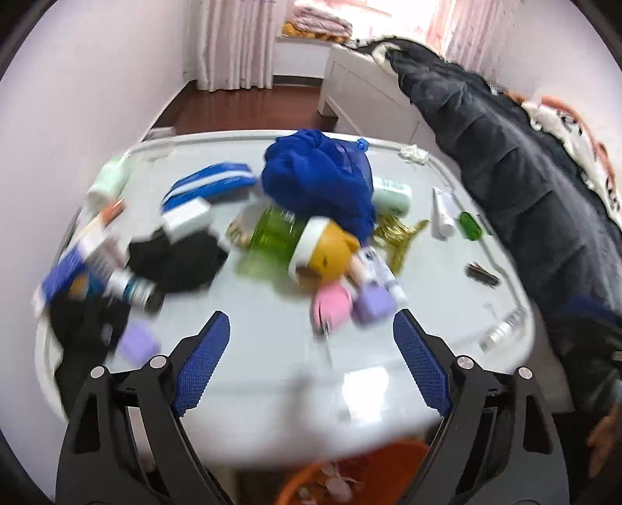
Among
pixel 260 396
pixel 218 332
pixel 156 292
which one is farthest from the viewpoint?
pixel 156 292

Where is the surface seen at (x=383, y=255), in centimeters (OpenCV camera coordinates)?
(7.8, 0.3, 25.8)

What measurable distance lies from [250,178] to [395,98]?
2.048 ft

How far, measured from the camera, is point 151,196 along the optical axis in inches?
9.97

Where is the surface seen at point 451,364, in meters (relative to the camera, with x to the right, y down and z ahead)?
(0.049, 0.039, 0.067)

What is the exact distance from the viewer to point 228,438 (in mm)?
130

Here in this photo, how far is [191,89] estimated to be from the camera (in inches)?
52.58

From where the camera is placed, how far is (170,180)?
0.902 feet

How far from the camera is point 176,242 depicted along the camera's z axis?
0.201m

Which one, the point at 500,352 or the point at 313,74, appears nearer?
the point at 500,352

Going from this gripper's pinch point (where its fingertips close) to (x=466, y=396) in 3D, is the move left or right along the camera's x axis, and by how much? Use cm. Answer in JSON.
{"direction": "right", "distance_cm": 4.6}

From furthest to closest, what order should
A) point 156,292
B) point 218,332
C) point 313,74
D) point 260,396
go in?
point 313,74
point 156,292
point 260,396
point 218,332

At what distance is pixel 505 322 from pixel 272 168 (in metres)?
0.312

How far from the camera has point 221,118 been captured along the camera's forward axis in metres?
1.156

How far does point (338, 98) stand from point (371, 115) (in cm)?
40.0

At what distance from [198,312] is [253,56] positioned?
183.1 centimetres

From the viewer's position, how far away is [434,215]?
32.0cm

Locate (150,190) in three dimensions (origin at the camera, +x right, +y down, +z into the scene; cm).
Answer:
(-21.7, -8.3, 25.9)

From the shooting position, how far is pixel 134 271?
0.176 meters

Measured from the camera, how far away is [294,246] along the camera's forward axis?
0.196 meters

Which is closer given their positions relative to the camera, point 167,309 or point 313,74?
point 167,309

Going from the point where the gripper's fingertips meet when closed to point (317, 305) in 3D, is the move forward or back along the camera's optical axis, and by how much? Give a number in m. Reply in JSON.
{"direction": "forward", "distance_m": 0.071}

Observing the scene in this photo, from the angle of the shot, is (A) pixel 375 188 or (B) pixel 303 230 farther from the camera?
(A) pixel 375 188

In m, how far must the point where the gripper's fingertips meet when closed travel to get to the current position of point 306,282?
0.070

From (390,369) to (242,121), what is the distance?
1.373 m

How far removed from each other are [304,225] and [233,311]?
0.096m

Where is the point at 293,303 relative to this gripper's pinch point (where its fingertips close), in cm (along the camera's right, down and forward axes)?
(-1.7, 1.0, 7.9)
